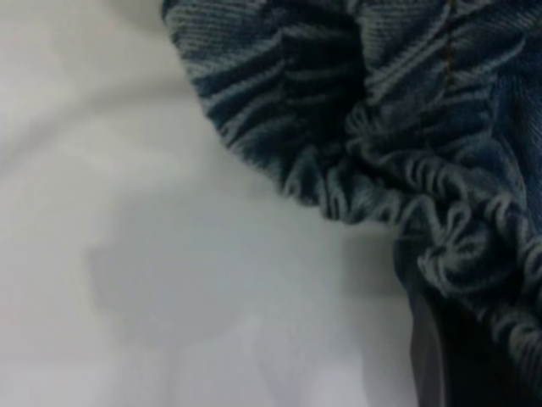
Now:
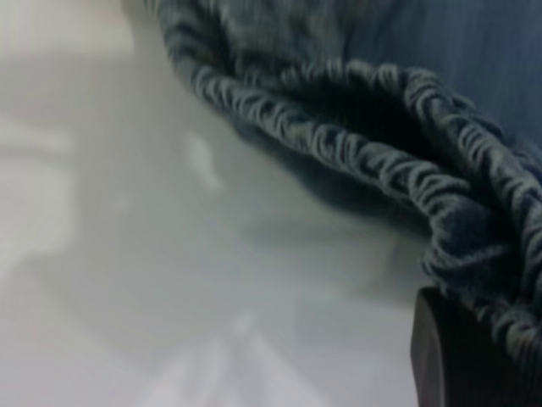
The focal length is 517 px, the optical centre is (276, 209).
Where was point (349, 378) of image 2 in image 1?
out of view
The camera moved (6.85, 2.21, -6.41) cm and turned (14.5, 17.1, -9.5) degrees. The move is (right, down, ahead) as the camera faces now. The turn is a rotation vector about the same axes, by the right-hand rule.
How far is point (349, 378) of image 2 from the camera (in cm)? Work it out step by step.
In image 1: out of view, so can't triangulate
Depth by eye: about 24.5 cm
